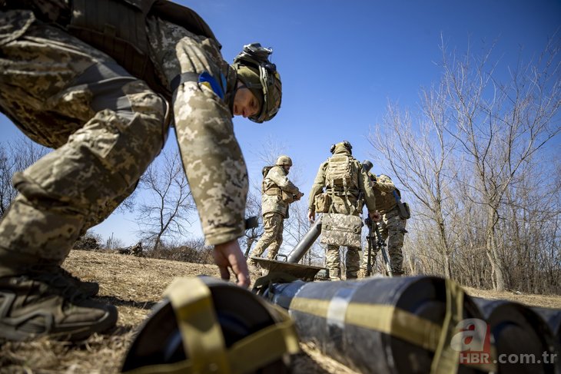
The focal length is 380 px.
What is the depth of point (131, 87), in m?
1.598
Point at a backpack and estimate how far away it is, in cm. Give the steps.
Location: (341, 177)
Edge pixels: (340, 154), (349, 206)
Apparent size = √((349 − 340)² + (206 − 154)²) = 53 px
Actual size ≈ 67.9 cm
Depth = focal length × actual size ÷ apparent size = 380 × 67.9 ÷ 53 = 486.8 cm
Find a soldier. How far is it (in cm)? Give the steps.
Location: (343, 200)
Edge pixels: (342, 142), (346, 277)
Apparent size = √((346 − 342)² + (277 − 142)²) = 135 px
Actual size ≈ 177.2 cm
Depth = focal length × actual size ÷ apparent size = 380 × 177.2 ÷ 135 = 498.8 cm
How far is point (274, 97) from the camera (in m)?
2.076
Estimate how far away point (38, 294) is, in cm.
143.5
